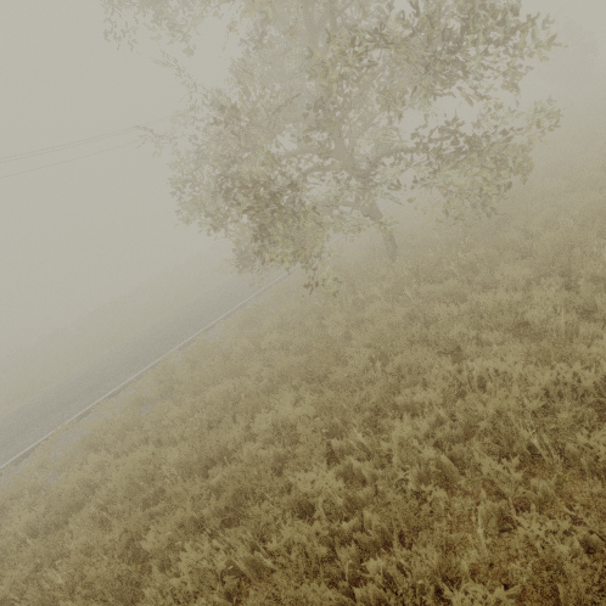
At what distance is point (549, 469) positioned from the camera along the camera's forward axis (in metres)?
3.68

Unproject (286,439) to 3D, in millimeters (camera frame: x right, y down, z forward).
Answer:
(-250, 2115, 5819)

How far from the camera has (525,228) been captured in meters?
9.38

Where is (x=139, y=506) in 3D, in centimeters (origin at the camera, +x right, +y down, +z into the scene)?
(-253, 317, 589)

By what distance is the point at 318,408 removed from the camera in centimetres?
586

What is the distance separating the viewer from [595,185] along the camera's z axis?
1014cm

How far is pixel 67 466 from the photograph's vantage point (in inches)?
349

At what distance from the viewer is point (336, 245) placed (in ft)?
52.7

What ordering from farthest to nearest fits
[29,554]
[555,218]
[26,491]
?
[555,218]
[26,491]
[29,554]

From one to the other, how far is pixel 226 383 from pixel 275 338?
1937mm

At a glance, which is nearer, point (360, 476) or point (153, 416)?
point (360, 476)

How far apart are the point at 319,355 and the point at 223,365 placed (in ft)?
12.2

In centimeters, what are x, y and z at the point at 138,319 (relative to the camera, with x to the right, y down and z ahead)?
(-1022, 114, 2473)

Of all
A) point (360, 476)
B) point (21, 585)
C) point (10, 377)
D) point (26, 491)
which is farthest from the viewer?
point (10, 377)

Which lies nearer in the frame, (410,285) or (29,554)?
(29,554)

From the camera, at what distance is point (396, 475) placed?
4192 millimetres

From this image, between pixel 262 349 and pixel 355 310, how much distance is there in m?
2.58

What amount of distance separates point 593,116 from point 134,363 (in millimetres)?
22226

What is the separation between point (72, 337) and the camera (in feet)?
96.4

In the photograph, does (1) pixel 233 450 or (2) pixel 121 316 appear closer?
(1) pixel 233 450

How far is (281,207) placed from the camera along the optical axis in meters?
7.68

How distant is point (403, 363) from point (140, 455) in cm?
479
